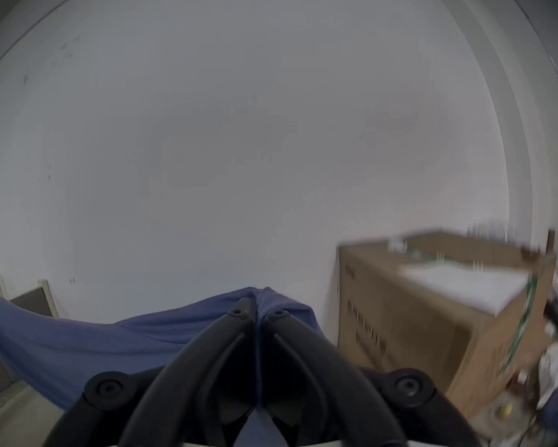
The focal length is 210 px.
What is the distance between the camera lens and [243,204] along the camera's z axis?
0.746 m

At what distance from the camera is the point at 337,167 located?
76.8cm

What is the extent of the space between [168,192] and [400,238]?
3.054 feet

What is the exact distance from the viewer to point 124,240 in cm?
70.5

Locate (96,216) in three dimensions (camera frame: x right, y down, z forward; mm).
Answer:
(-766, -18, 678)

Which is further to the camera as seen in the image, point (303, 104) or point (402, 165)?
point (402, 165)

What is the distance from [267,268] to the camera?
0.780 metres

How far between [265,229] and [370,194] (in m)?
0.432

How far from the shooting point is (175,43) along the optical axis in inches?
25.13

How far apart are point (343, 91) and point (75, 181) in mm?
1242

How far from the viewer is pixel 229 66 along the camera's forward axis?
683mm

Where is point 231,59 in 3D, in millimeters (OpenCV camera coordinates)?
(-179, -663, 680)

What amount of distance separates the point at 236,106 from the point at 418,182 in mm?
834

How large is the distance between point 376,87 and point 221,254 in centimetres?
95.9

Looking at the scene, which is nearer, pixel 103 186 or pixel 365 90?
pixel 103 186

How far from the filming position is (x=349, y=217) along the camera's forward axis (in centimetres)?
79.4

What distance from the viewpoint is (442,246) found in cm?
61.7

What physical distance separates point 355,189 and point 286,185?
0.272 m

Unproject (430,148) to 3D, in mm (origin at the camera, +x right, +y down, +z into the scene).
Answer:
(731, -336, 812)

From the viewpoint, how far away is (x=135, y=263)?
72.0 centimetres

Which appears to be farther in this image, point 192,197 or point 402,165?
point 402,165
